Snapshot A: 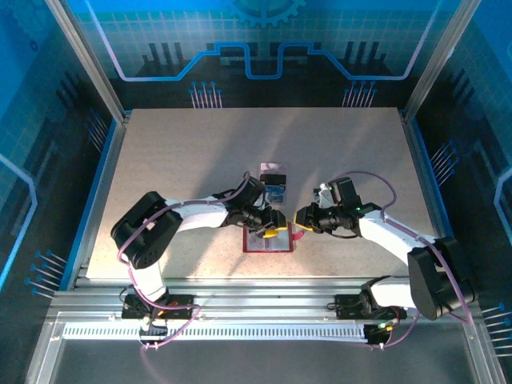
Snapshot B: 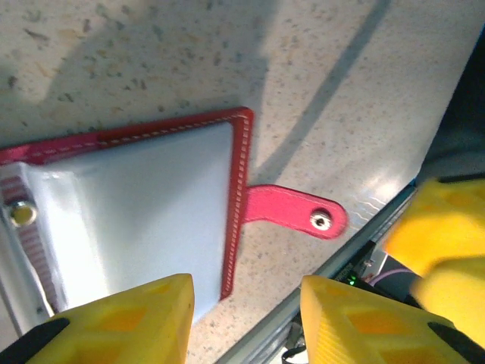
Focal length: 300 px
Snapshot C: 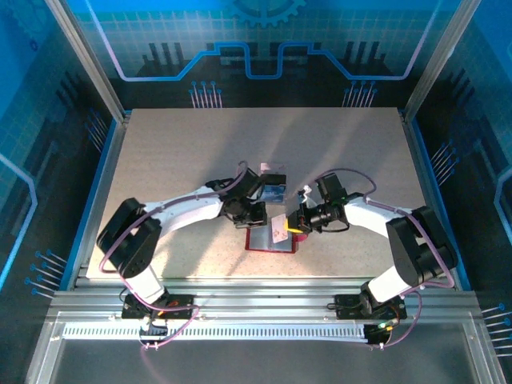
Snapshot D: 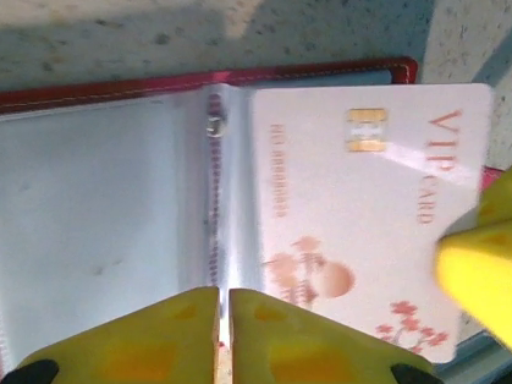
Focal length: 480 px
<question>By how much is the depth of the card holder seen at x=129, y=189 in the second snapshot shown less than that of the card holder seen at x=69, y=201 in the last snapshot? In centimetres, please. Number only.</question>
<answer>4.1</answer>
